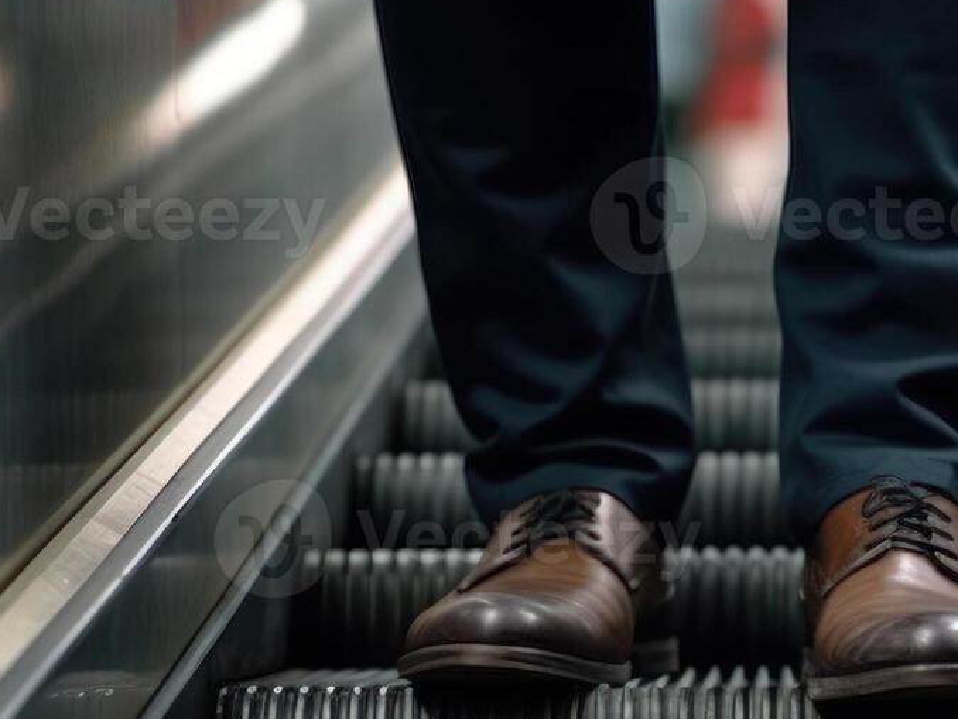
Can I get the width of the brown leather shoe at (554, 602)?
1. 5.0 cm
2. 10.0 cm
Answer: 2
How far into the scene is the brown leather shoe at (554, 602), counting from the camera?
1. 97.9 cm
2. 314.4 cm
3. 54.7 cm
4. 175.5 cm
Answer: 1
